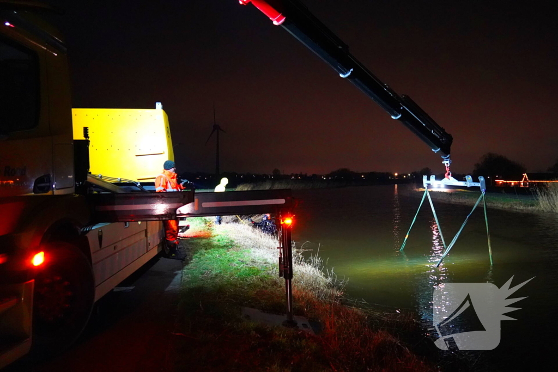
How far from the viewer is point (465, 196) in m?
39.8

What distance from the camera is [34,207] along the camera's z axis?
3689 mm

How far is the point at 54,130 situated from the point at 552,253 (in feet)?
44.3

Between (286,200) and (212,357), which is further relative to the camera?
(286,200)

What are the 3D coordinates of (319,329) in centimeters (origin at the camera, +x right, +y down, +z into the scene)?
(55, 198, 571)

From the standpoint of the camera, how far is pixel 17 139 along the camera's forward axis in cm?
358

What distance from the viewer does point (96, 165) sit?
825 cm

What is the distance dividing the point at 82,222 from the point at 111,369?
60.4 inches

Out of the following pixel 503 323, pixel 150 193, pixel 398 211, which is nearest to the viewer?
pixel 150 193

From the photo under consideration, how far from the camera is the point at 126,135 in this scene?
8.44 metres

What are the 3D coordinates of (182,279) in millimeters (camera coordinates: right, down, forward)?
(-1789, 1733, 7645)

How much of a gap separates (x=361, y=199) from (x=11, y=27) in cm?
4185

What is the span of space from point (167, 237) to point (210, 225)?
7.31 metres

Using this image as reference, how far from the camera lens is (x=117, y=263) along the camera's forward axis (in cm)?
558

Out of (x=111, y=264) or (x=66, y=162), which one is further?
(x=111, y=264)

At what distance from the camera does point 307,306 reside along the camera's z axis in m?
6.68

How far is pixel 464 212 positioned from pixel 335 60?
73.9 feet

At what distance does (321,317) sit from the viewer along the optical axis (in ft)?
20.4

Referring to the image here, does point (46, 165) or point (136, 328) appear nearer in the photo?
point (46, 165)

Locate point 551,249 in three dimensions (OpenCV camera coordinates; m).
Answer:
(8.51, 1.99, 12.90)

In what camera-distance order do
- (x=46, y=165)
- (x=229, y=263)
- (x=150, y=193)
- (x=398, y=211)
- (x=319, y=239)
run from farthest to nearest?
1. (x=398, y=211)
2. (x=319, y=239)
3. (x=229, y=263)
4. (x=150, y=193)
5. (x=46, y=165)

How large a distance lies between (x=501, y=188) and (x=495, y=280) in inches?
1728

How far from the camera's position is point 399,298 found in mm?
8305
